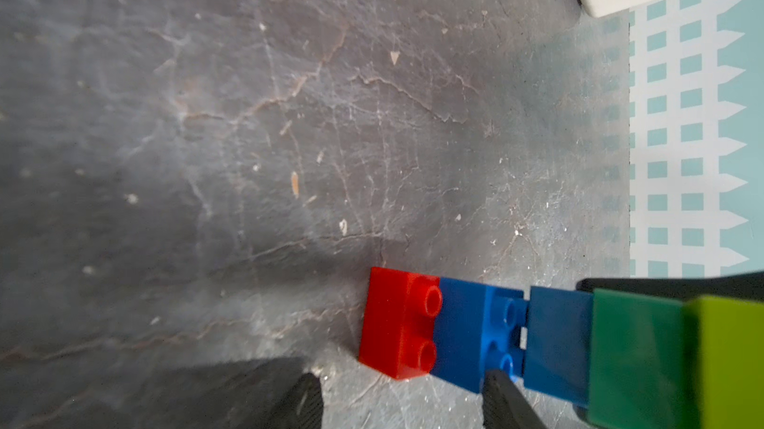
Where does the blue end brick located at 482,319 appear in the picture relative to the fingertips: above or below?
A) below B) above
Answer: B
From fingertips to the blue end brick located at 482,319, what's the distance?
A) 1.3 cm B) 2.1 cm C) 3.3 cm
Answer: C
